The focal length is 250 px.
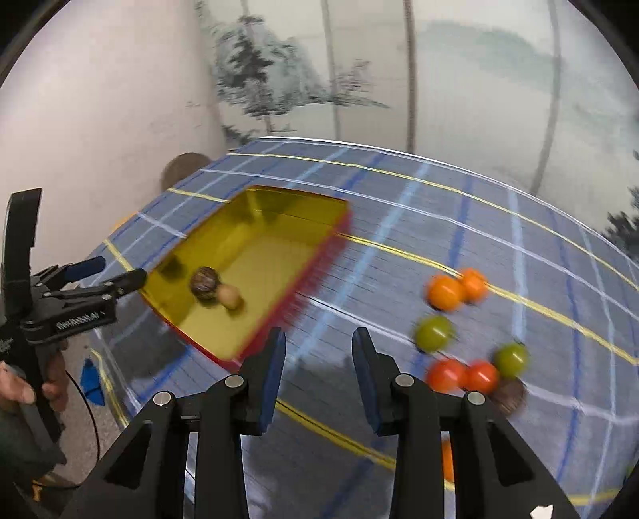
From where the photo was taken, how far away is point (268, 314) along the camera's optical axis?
0.636 feet

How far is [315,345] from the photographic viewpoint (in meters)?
0.22

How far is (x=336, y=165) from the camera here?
0.49 m

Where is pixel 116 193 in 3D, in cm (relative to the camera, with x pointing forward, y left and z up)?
(114.5, 132.7, 50.8)

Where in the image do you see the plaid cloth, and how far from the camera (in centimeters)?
(519, 260), 26.2 centimeters

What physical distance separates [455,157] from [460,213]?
0.55m

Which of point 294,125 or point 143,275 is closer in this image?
point 143,275

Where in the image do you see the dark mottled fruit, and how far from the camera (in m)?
[205, 280], 0.263 m

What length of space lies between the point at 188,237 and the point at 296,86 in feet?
3.93

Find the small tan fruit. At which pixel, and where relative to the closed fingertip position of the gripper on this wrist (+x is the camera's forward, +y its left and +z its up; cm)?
(229, 296), offset (12.1, 9.6, 0.9)

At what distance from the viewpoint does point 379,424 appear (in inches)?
2.46

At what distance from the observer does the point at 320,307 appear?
25.2 centimetres

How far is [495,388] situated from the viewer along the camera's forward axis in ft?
0.48

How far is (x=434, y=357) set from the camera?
199 millimetres

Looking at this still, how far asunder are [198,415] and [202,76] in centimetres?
202.9

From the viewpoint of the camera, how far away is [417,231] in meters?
0.32

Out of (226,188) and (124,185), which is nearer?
(226,188)

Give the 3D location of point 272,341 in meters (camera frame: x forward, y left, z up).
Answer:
(0.102, 0.019, -0.031)

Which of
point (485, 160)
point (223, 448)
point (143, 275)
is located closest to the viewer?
point (223, 448)

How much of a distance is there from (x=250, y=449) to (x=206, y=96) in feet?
6.61
